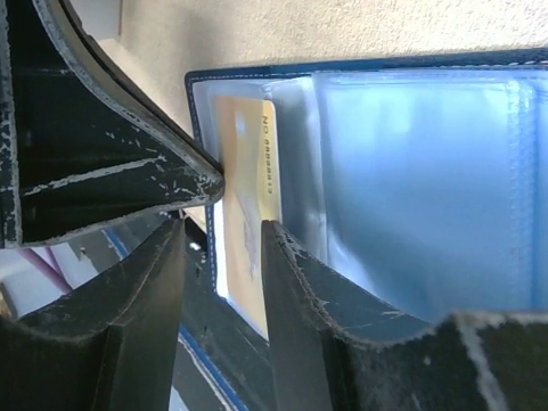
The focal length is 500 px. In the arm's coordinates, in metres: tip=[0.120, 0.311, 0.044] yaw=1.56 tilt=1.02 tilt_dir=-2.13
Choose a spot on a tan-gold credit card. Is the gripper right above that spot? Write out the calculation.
Tan-gold credit card: at (248, 204)
Spot straight below the gripper: (293, 209)
Gap right in the picture ≈ -0.023 m
Gap up in the picture ≈ -0.007 m
Picture right, in the arm's axes = (cos(yaw), sin(yaw)) = (cos(1.56), sin(1.56)) = (0.011, 1.000)
Picture up, in the arm's axes = (-sin(yaw), cos(yaw)) = (-1.000, 0.011)
Move = gap right · picture right + gap up · picture up = -0.023 · (0.011, 1.000) + (-0.007) · (-1.000, 0.011) = (0.007, -0.023) m
Target = tip + move = (0.120, 0.311) + (0.007, -0.023) = (0.127, 0.288) m
Length of the move = √(0.007² + (-0.023)²) = 0.024 m
Lined up (within 0.02 m)? 0.024 ≥ 0.02, so no
